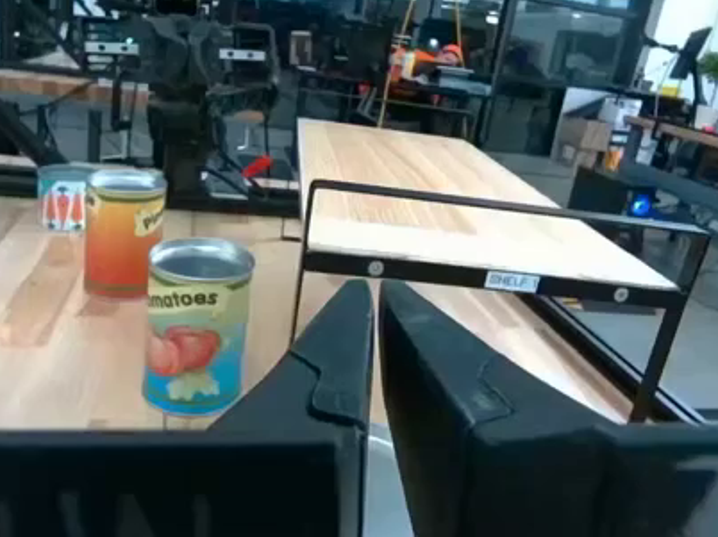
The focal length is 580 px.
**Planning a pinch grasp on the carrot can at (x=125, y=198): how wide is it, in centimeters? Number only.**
6.0

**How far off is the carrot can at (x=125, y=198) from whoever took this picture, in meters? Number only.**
0.469

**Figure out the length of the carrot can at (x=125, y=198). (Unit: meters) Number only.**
0.108

